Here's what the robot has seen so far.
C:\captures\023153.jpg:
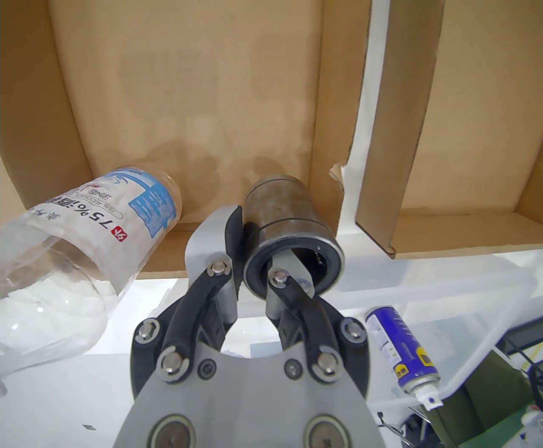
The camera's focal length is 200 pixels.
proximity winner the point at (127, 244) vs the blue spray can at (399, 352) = the point at (127, 244)
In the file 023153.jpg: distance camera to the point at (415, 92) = 4.5 in
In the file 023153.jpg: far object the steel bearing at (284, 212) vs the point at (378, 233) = the point at (378, 233)
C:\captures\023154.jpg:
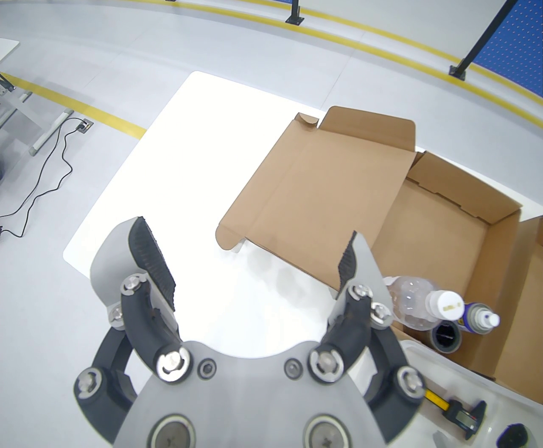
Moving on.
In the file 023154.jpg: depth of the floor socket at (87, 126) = 60.7 in
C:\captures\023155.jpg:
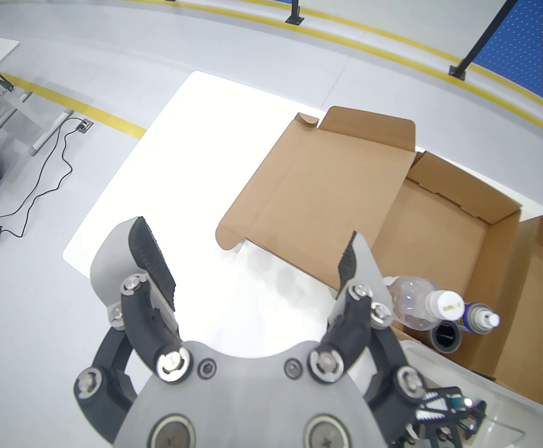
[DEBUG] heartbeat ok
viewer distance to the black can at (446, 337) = 11.4 in
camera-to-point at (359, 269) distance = 3.8 in
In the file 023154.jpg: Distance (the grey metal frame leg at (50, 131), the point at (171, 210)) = 79.2 in
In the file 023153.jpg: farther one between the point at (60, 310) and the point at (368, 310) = the point at (368, 310)
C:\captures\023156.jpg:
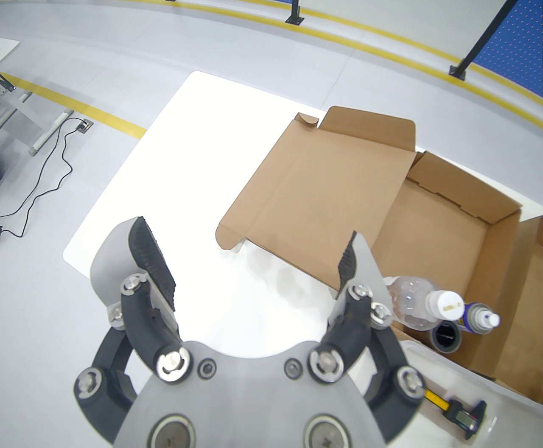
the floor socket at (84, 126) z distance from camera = 60.8 in
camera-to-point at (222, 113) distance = 20.2 in
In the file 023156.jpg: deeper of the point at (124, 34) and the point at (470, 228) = the point at (124, 34)
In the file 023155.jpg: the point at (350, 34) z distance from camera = 66.4 in
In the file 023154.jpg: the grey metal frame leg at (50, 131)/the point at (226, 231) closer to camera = the point at (226, 231)
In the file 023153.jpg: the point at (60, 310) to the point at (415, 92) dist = 8.2 in
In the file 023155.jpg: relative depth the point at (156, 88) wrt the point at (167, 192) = 44.7 in
